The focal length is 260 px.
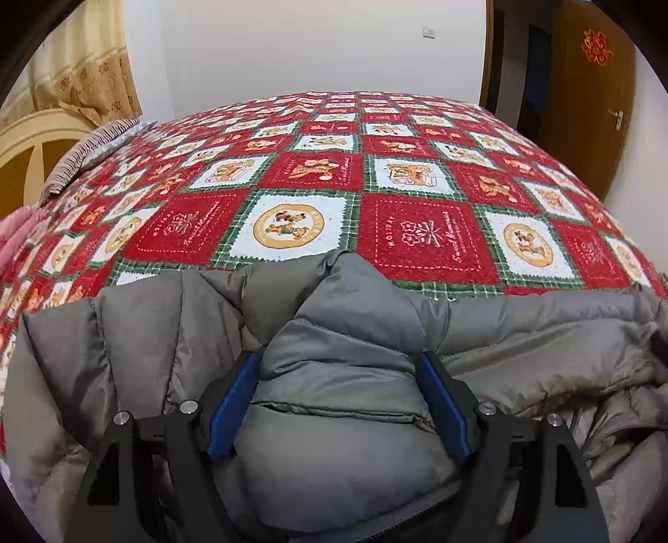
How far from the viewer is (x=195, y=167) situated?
0.267 meters

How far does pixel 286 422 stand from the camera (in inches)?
3.03

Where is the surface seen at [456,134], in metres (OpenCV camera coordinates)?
(0.196, -0.251, 0.329)

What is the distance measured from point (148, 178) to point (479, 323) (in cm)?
43.4

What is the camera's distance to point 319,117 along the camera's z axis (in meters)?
0.396

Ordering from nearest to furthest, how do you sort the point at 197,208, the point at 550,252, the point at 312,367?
the point at 312,367
the point at 550,252
the point at 197,208

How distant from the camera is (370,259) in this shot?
0.143m

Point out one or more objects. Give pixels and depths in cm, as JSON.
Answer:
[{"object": "jacket", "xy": [347, 334], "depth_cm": 9.5}]

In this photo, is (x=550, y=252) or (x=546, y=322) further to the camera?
(x=550, y=252)

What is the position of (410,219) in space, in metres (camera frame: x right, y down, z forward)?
(0.051, -0.047, 0.167)

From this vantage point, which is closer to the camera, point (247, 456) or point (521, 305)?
point (247, 456)

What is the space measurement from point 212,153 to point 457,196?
320 millimetres

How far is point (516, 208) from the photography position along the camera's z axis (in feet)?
0.598

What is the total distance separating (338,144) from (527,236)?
22.8 centimetres

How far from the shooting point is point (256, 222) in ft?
0.554

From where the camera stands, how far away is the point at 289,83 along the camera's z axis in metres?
1.272

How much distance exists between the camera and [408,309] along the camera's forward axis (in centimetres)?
10.2

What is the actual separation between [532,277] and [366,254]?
114 mm
